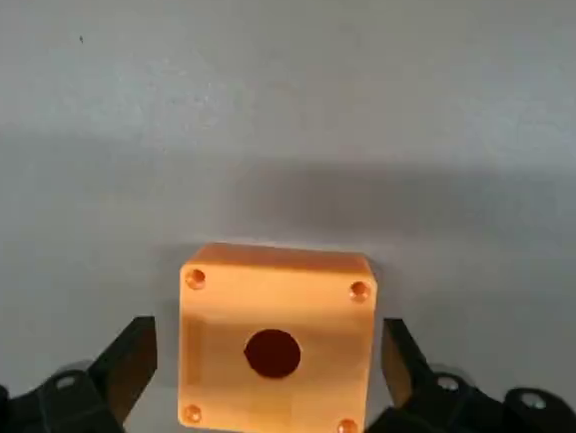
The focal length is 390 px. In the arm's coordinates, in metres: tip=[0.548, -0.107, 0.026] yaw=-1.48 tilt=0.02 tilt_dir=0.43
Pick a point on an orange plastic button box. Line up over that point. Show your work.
Orange plastic button box: pixel (276, 333)
Where the gripper would land: (271, 324)
Offset right in the image: about 0.002 m
Offset up in the image: about -0.003 m
Image right, in the arm's axes = (cos(yaw), sin(yaw)) = (cos(-1.48), sin(-1.48)) = (0.091, -0.996)
Image up, in the arm's axes = (-sin(yaw), cos(yaw)) = (0.996, 0.091)
Move = offset right * image right + offset up * image up = 0.002 * (0.091, -0.996) + (-0.003) * (0.996, 0.091) = (-0.003, -0.002) m
New position = tip + move = (0.548, -0.107) + (-0.003, -0.002) = (0.545, -0.109) m
Length of the move = sqrt((-0.003)^2 + (-0.002)^2) = 0.004 m
Lined up already (within 0.02 m)? 0.004 < 0.02, so yes
